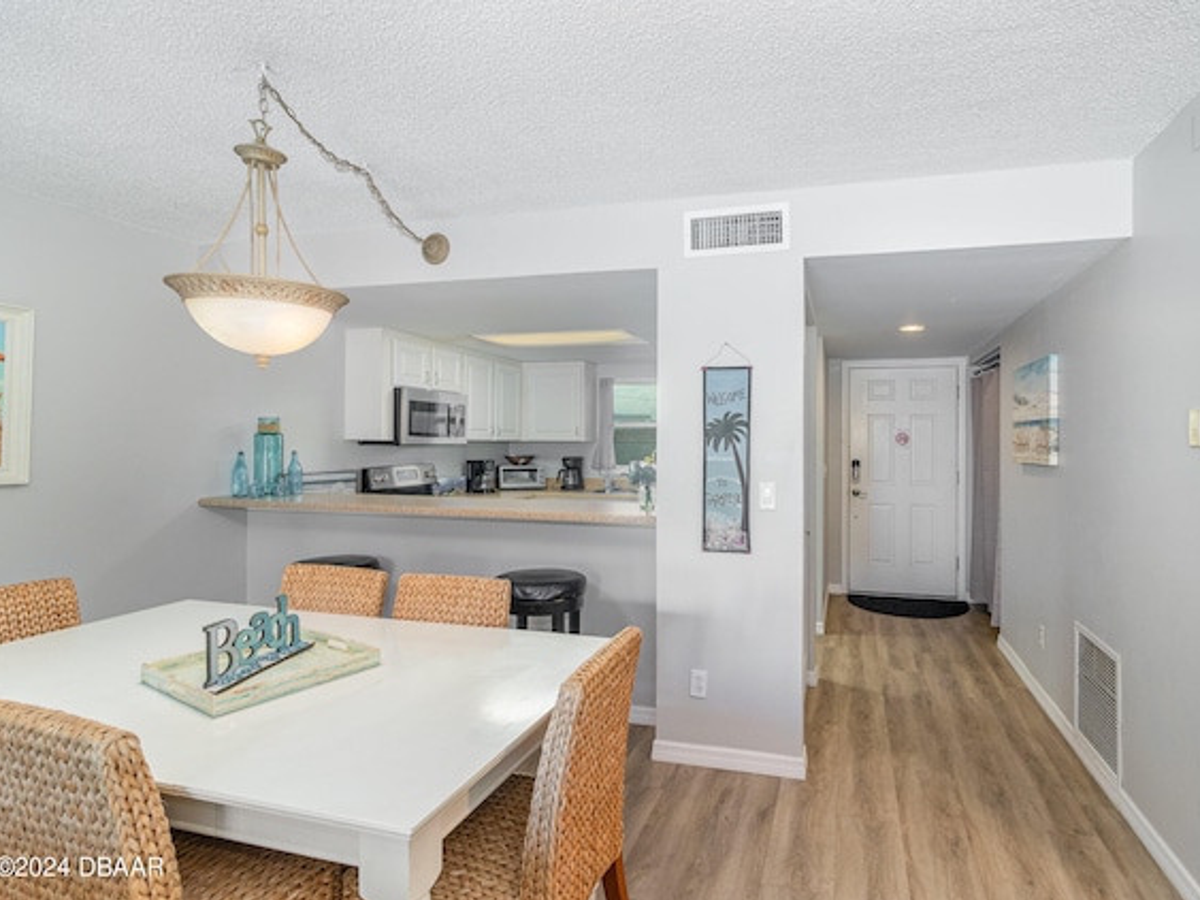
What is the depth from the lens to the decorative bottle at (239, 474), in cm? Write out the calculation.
Edge pixels: (239, 450), (239, 497)
Real size across the view ≈ 25.7 cm
Size in the image = 497 - 450 = 47 px
Focal length ≈ 630 px
Distance from the camera = focal length × real size / size in the image = 630 × 25.7 / 47 = 344.5 cm
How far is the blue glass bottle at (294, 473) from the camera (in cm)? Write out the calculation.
Edge pixels: (294, 450), (294, 496)
Real size across the view ≈ 26.7 cm
Size in the image = 496 - 450 = 46 px
Distance from the camera = focal length × real size / size in the image = 630 × 26.7 / 46 = 365.7 cm
